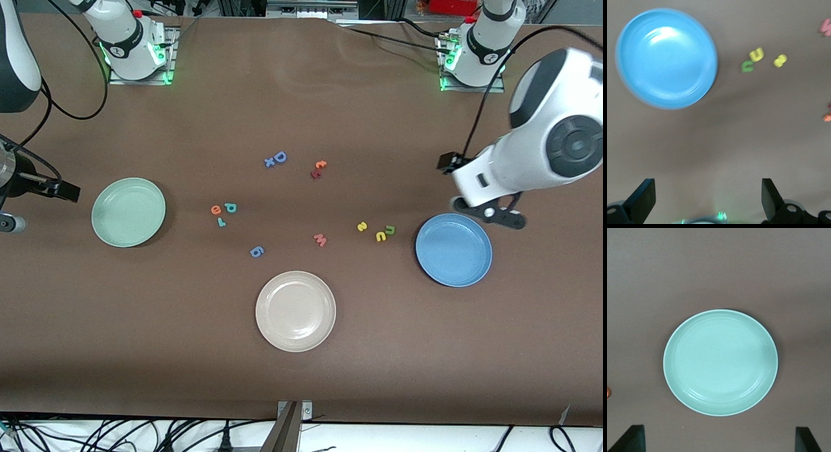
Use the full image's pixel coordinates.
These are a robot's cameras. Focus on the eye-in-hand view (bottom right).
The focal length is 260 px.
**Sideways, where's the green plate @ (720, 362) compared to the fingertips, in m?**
0.020 meters to the left

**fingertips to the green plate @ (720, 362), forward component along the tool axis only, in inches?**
Around 11.9 inches

